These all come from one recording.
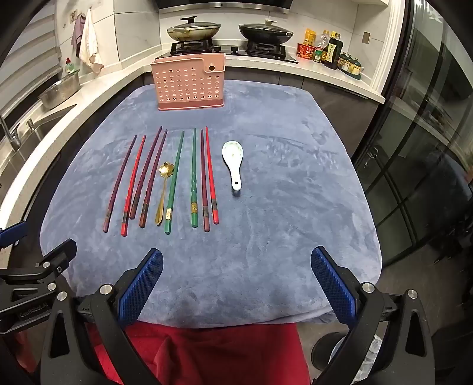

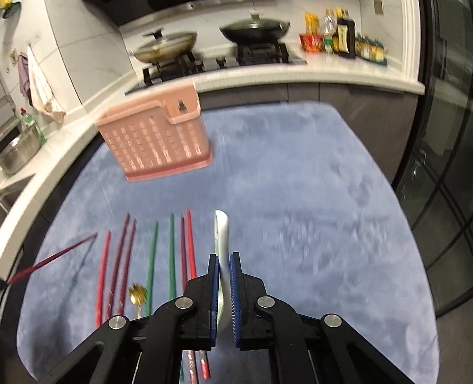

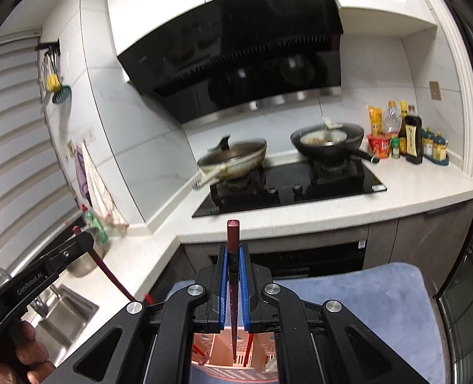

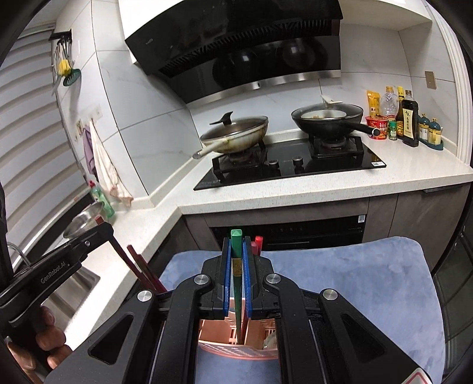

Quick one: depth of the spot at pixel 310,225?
around 585 mm

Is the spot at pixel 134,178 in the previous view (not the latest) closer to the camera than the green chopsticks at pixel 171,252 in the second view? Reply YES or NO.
NO

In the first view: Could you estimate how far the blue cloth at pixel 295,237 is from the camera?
around 250 mm

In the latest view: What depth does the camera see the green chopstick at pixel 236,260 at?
around 115 mm

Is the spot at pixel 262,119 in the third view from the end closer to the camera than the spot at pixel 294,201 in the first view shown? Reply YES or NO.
NO

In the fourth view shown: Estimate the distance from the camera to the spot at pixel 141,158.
around 670 mm

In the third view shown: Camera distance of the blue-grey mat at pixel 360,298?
around 318 mm

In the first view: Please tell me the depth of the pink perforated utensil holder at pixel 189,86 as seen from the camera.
around 384 mm

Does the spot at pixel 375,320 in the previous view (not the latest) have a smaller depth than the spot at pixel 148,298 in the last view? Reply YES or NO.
NO

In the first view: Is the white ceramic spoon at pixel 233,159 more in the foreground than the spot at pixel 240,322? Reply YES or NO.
NO

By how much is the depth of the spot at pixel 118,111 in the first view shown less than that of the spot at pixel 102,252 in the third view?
234 mm

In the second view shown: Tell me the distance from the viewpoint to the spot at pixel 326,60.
around 746 mm

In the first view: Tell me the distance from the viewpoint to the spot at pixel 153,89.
around 533 mm

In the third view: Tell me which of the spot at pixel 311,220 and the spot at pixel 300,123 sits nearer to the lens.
the spot at pixel 311,220

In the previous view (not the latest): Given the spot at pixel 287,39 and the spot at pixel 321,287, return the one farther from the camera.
the spot at pixel 287,39

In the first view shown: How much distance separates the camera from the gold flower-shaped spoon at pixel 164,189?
around 286 mm

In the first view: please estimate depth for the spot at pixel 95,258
around 208 mm

